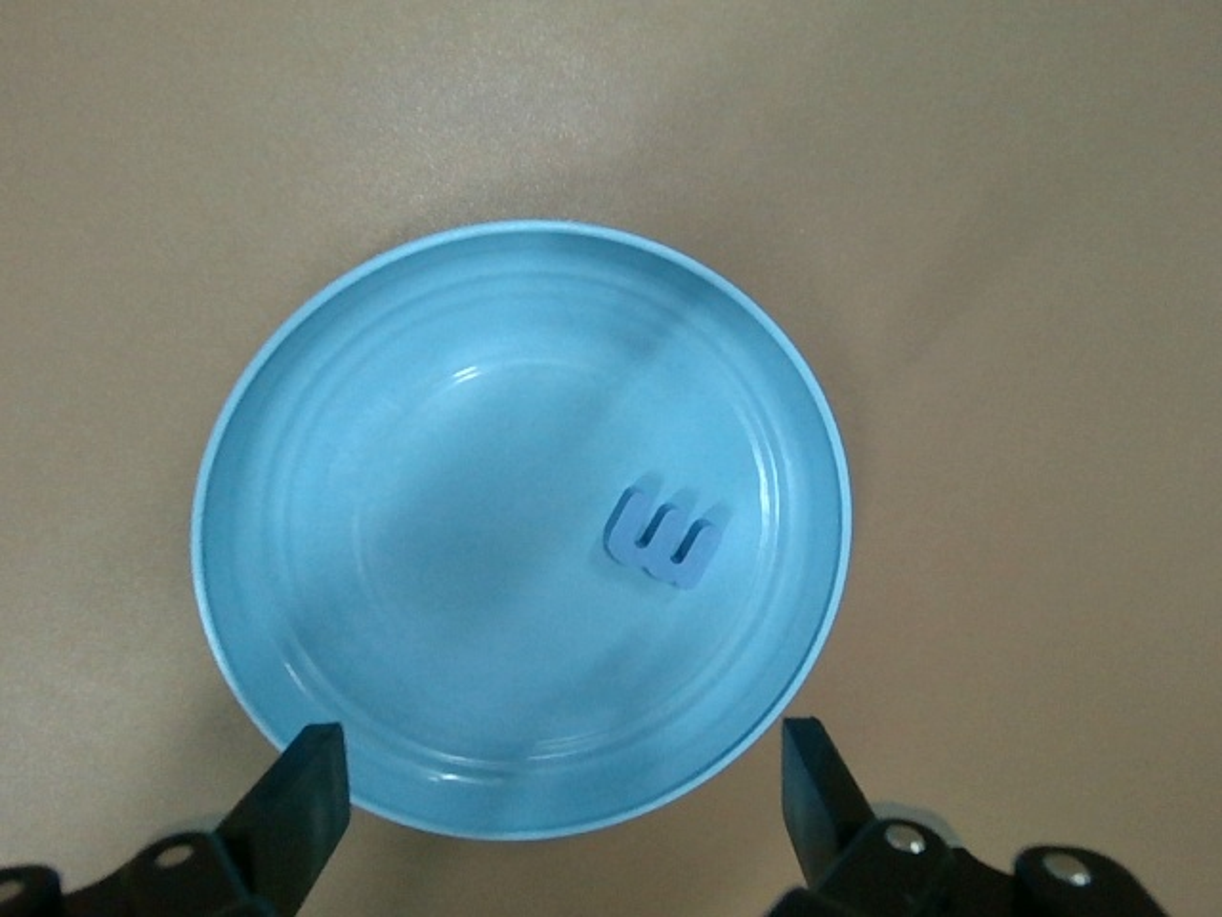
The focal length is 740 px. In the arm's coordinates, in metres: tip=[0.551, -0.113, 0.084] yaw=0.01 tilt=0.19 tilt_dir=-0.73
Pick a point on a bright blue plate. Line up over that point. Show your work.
Bright blue plate: pixel (287, 574)
Where the gripper would land: (543, 580)
Error right in the picture ~ -0.079 m
Error up in the picture ~ 0.010 m
Picture right, in the arm's axes = (cos(yaw), sin(yaw)) = (cos(0.01), sin(0.01)) = (1.000, 0.010)
Picture up, in the arm's axes = (-sin(yaw), cos(yaw)) = (-0.010, 1.000)
Move = error right * picture right + error up * picture up = -0.079 * (1.000, 0.010) + 0.010 * (-0.010, 1.000) = (-0.079, 0.009) m
Target = tip + move = (0.551, -0.113) + (-0.079, 0.009) = (0.472, -0.104) m
Distance to move = sqrt((-0.079)**2 + 0.009**2) = 0.080 m
Already lined up (within 0.02 m)? 0.080 >= 0.02, so no
